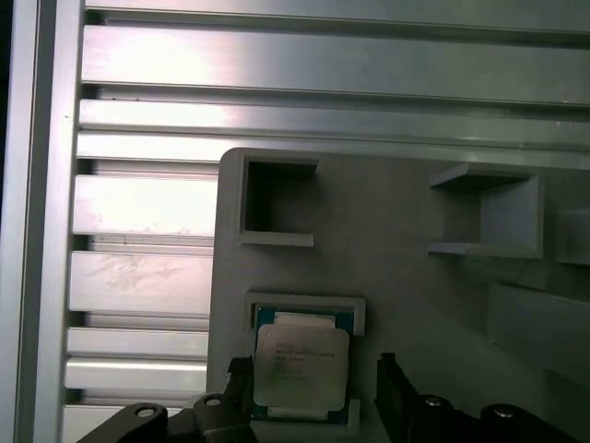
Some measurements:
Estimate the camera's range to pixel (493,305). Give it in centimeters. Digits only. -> 18.5
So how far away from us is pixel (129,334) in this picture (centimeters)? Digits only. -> 19.0
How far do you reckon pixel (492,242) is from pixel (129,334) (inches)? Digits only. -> 7.4
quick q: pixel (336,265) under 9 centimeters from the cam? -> no
